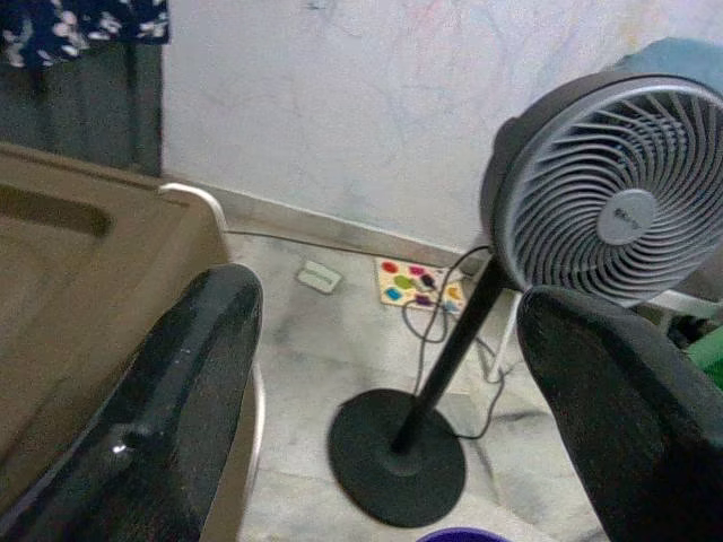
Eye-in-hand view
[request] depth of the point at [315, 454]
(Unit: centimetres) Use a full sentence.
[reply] Along the camera's viewing axis, the point at [315, 454] is 88.6 centimeters out.
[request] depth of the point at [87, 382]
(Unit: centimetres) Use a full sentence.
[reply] Along the camera's viewing axis, the point at [87, 382] is 15.2 centimeters out.
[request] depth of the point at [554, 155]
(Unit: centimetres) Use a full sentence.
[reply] Along the camera's viewing axis, the point at [554, 155] is 42.9 centimeters out.
